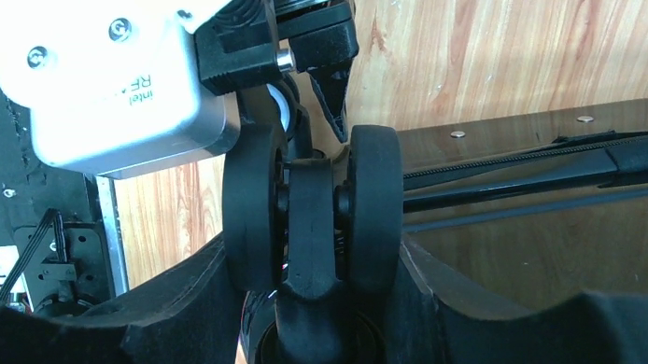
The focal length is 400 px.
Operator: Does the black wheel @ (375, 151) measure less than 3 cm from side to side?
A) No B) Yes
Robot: B) Yes
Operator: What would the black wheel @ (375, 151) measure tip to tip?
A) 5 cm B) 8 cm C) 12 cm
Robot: A) 5 cm
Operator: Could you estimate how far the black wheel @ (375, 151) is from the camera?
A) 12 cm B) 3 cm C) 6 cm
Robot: A) 12 cm
